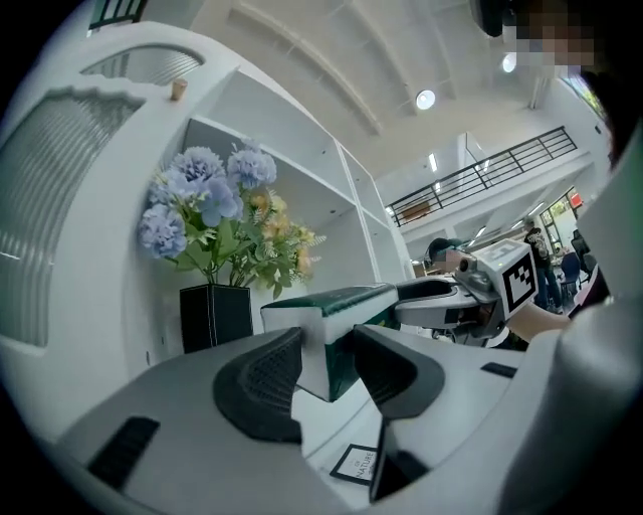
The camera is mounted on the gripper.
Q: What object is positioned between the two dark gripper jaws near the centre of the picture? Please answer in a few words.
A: A green and white box
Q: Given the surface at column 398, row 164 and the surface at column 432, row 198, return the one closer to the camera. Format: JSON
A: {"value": "surface at column 432, row 198"}
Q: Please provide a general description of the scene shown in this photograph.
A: A gripper with two dark jaws is positioned around a box in a bright indoor space, beside white shelving and a flower arrangement. Another device bearing a black and white square marker is visible to the right. In the background, there are people and an upper level with a dark railing.
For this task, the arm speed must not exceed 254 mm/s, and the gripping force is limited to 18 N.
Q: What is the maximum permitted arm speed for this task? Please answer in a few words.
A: 254 mm/s
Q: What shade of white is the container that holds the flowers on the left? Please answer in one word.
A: Black
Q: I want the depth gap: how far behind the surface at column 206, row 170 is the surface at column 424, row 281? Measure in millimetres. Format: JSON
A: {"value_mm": 96}
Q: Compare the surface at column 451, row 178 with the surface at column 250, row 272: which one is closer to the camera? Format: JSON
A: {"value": "surface at column 250, row 272"}
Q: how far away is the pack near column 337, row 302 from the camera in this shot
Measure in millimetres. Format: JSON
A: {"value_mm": 99}
